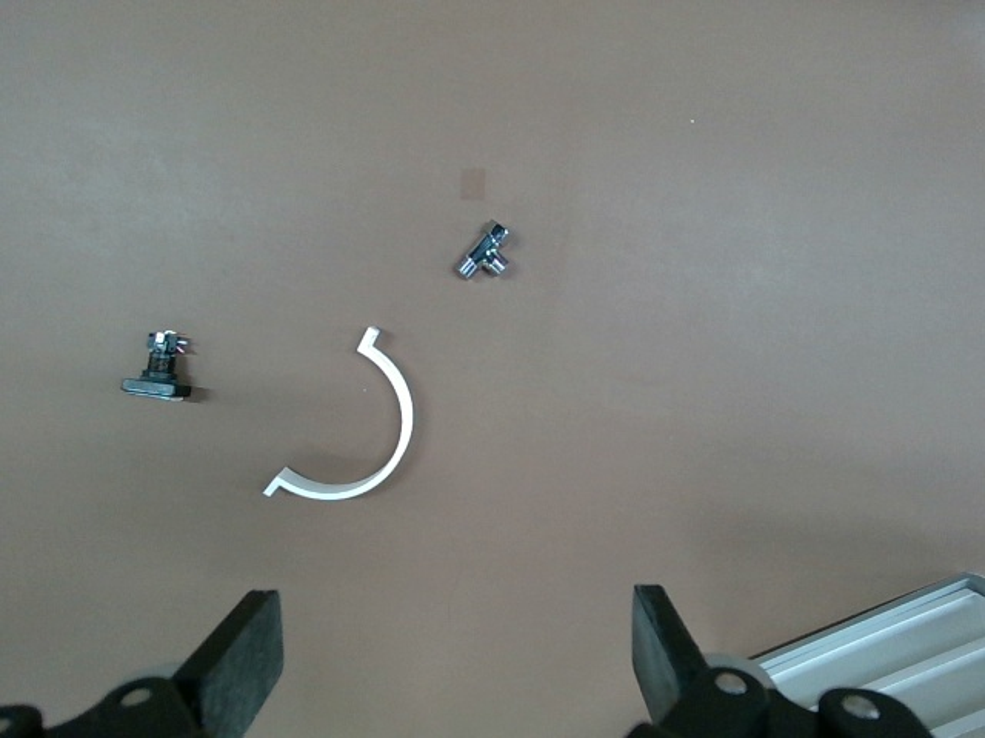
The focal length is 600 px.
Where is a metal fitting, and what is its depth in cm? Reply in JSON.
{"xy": [159, 383], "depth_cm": 56.6}
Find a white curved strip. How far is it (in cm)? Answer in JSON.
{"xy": [288, 477], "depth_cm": 59.0}
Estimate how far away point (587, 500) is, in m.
0.608
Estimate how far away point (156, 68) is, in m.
0.549
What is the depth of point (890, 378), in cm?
59.6
